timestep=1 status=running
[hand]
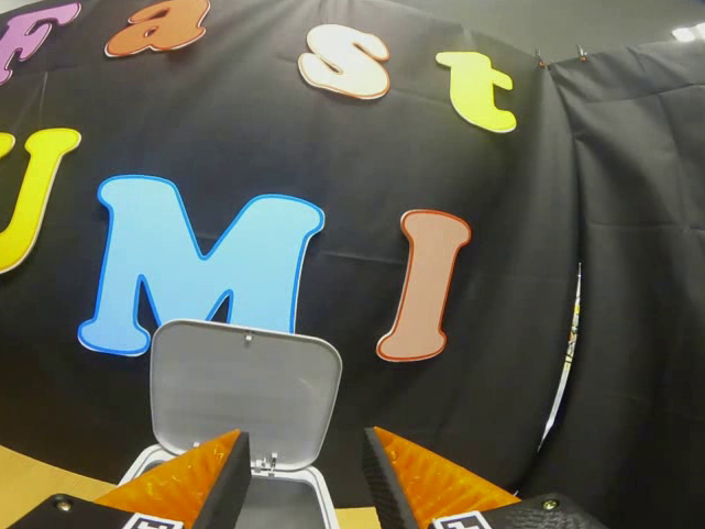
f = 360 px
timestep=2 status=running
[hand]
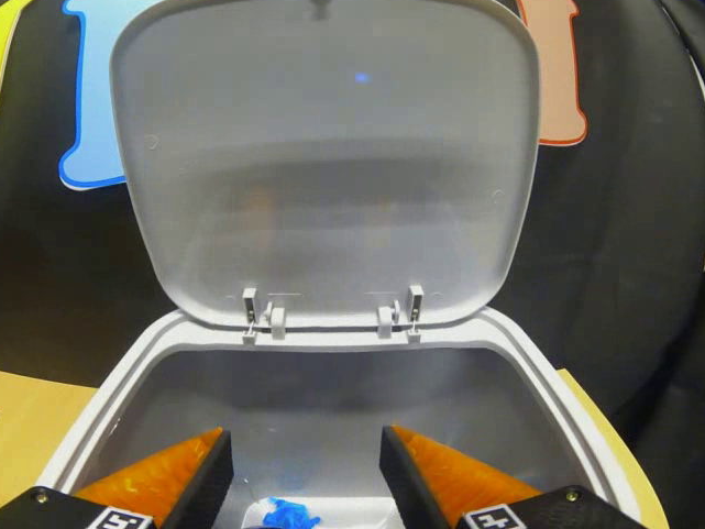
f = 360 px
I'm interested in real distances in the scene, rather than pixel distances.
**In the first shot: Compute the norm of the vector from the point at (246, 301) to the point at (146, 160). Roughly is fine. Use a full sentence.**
The actual distance between the point at (246, 301) and the point at (146, 160) is close to 291 mm.

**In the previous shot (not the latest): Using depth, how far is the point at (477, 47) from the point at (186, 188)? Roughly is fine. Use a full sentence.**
The vector from the point at (477, 47) to the point at (186, 188) has a length of 835 mm.

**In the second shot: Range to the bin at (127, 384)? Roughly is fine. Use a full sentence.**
By my estimate, the bin at (127, 384) is 132 mm from the camera.

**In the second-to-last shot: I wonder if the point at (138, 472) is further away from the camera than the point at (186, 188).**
Nope.

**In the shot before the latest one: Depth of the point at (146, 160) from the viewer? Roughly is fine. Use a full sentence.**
Measured from the camera, the point at (146, 160) is 442 mm away.

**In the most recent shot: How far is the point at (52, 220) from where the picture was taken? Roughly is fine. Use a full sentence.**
Measured from the camera, the point at (52, 220) is 278 mm away.

